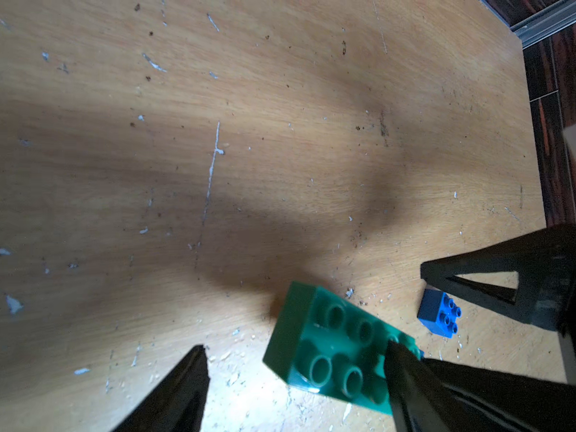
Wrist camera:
Quick one: the point at (511, 347) or the point at (340, 215), which is farther out from the camera? the point at (511, 347)
Depth ordering question: the point at (20, 258) in front of the point at (406, 154) relative to the camera? Reply YES or NO. YES
Estimate the camera's range to the point at (230, 321). Roughly is fine. Spell it out. one hundred forty-six millimetres
Can you tell how far the point at (387, 125) is from the camera? Roughly is fine. Spell it out. two hundred forty-four millimetres
Less than 90 millimetres from the camera: is that where the point at (178, 13) is? Reply YES or NO. NO
For the log: distance between the point at (406, 154) and the point at (230, 321)? Roughly is fine. Spell it out. two hundred twenty-nine millimetres
Report the point-to-point distance between the point at (511, 347) and the point at (340, 215). Roughly is fine. Spell it out. three hundred seventy-seven millimetres
